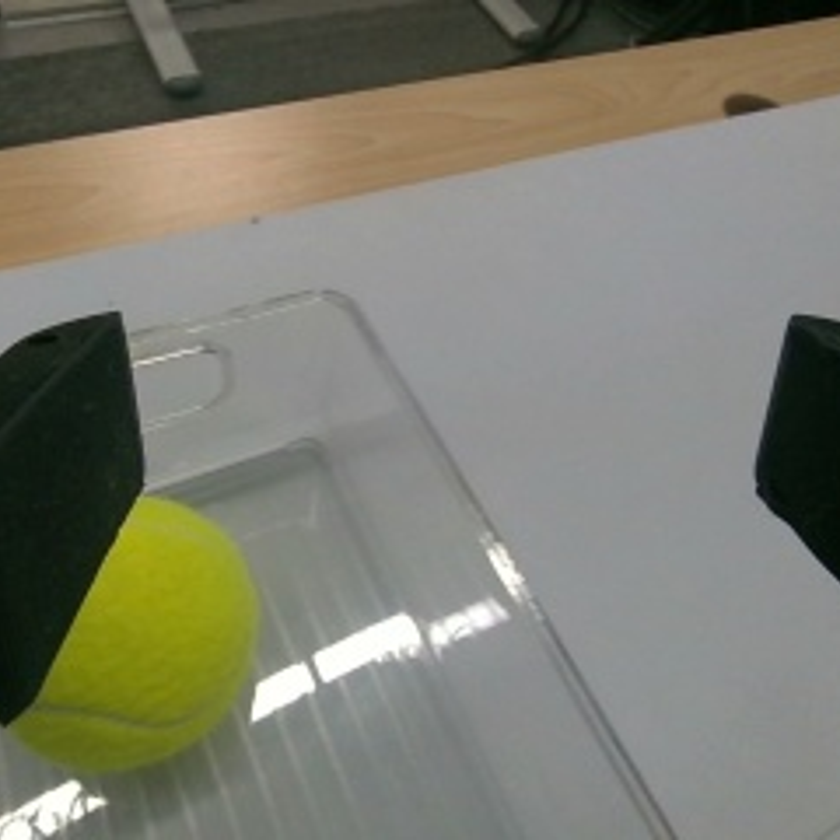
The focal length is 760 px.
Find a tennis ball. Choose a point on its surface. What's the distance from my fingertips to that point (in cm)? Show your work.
Where the fingertips would meet: at (435, 387), depth: about 10.8 cm
Tennis ball: at (148, 673), depth: about 17.0 cm
Forward = object depth - fingertip depth = 17.0 - 10.8 = 6.2 cm
Right of the fingertips: about -6.1 cm
Down from the fingertips: about 6.1 cm
Distance = sqrt(forward^2 + right^2 + down^2) = sqrt(6.2^2 + (-6.1)^2 + 6.1^2) = 10.6 cm
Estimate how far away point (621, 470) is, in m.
0.29
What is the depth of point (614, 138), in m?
0.45
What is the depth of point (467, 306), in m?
0.33
